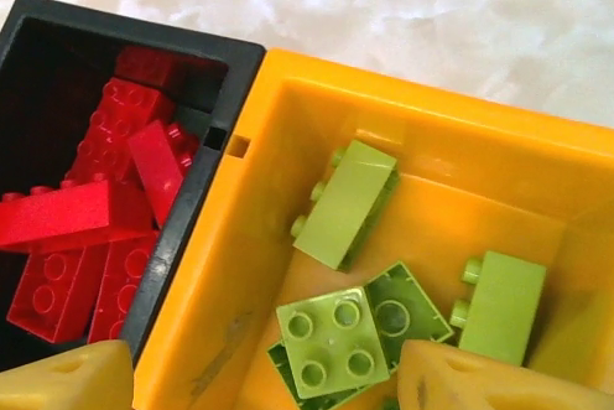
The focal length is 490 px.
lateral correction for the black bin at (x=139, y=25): left
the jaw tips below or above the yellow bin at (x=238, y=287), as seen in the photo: below
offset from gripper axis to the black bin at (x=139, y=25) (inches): 1.8 to the left, then 1.8 up
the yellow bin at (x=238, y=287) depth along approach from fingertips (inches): 2.8
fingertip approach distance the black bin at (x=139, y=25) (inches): 4.7
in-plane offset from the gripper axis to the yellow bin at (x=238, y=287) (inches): 0.4 to the left, then 1.4 down
